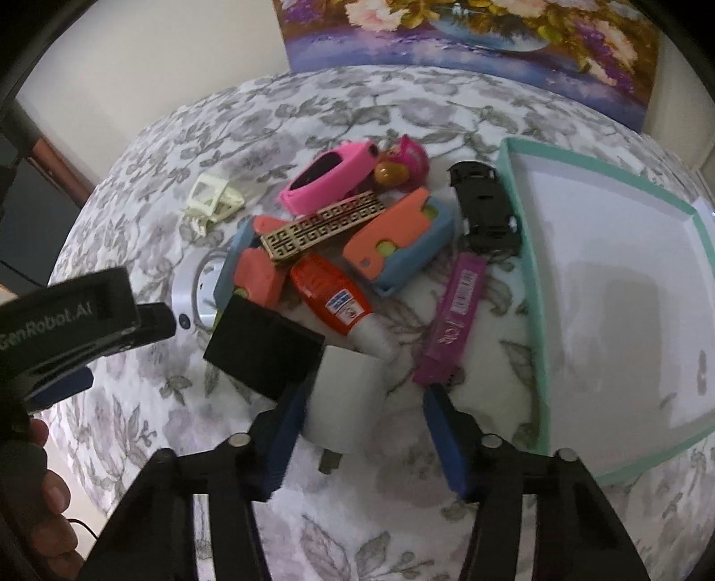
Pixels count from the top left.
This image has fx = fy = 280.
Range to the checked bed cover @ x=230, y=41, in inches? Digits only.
checked bed cover not found
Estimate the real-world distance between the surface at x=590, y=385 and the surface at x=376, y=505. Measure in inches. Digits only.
5.7
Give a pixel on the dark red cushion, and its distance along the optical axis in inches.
not found
